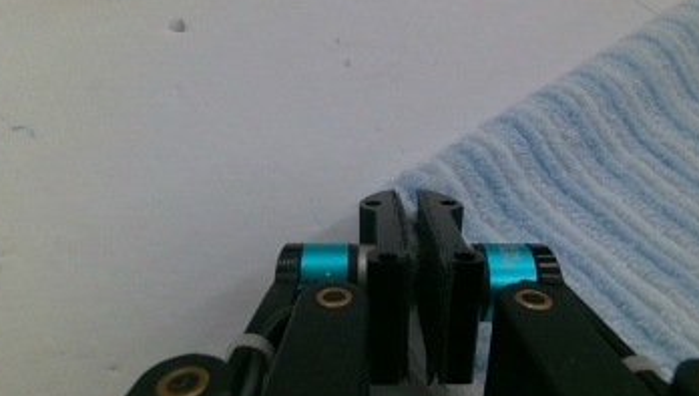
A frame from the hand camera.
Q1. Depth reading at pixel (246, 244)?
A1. It's roughly 11.1 cm from the lens.

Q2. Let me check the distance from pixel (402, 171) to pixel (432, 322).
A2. I'd say 5.5 cm.

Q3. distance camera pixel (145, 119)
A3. Approximately 12.9 cm.

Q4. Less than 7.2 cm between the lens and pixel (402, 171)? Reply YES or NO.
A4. NO

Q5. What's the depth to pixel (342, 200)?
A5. Roughly 12.2 cm.

